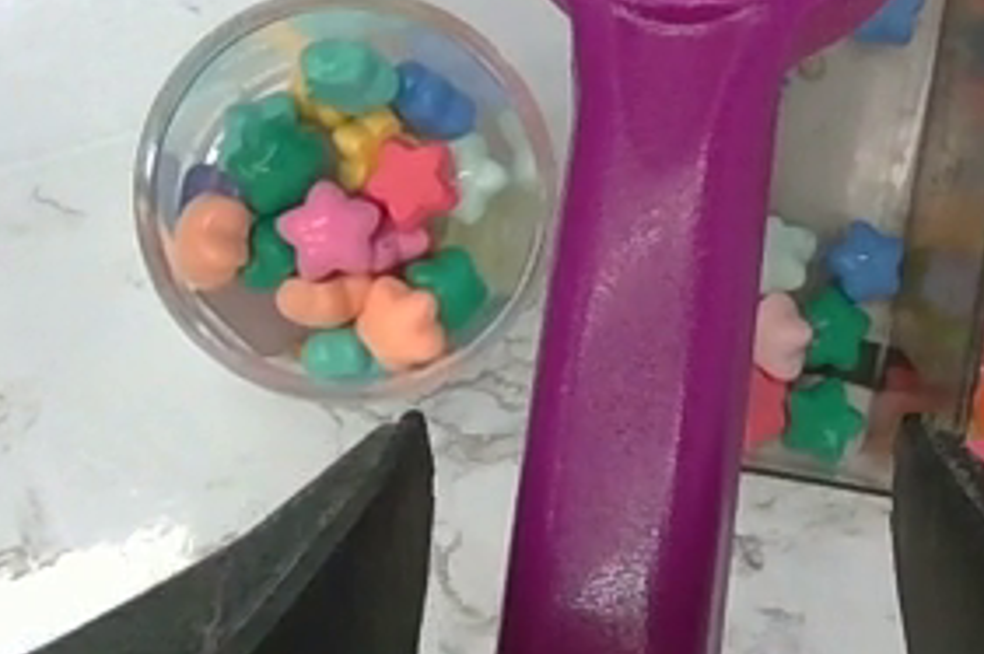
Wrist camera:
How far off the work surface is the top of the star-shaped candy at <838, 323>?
about 1.6 cm
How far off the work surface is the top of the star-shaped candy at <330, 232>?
about 4.0 cm
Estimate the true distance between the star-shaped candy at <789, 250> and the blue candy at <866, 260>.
about 2.4 cm
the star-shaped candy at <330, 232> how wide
about 2.3 cm
